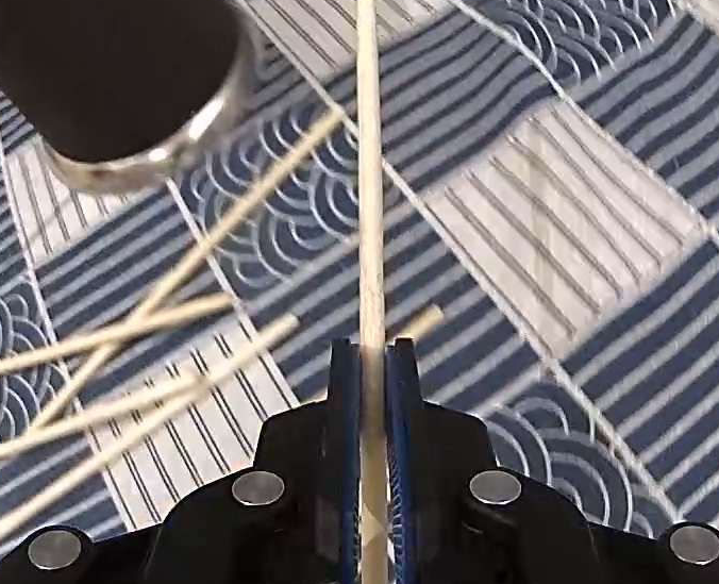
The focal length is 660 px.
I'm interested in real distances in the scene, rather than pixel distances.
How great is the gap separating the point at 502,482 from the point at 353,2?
0.253m

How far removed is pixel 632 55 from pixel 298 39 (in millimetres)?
147

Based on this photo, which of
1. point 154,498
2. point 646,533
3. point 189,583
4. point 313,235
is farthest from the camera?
point 313,235

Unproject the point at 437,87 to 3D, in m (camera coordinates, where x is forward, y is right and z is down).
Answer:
(0.253, 0.032, -0.081)

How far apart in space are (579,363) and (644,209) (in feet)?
0.198

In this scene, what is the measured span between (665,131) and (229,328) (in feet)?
0.577

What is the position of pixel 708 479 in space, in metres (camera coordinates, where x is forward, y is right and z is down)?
(0.173, 0.105, 0.060)

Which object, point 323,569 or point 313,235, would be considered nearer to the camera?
point 323,569

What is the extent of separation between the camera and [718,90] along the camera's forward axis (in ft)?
0.722

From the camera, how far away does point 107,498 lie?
214mm

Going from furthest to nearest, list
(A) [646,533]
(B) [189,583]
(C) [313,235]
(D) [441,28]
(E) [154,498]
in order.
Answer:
1. (D) [441,28]
2. (C) [313,235]
3. (E) [154,498]
4. (A) [646,533]
5. (B) [189,583]

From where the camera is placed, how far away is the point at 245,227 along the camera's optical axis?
246 mm

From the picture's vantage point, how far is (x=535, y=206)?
0.727ft

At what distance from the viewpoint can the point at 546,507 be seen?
8.0 centimetres

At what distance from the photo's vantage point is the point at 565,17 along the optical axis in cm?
25.0

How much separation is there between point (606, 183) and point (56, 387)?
0.221m

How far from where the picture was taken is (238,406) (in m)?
0.218

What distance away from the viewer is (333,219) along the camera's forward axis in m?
0.239

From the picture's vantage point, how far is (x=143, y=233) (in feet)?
0.841

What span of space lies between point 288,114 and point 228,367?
0.110 metres

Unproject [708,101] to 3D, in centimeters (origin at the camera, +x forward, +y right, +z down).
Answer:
(22.0, 13.6, -6.9)

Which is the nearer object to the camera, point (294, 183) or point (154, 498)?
point (154, 498)

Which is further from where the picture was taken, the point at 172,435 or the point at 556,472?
the point at 172,435
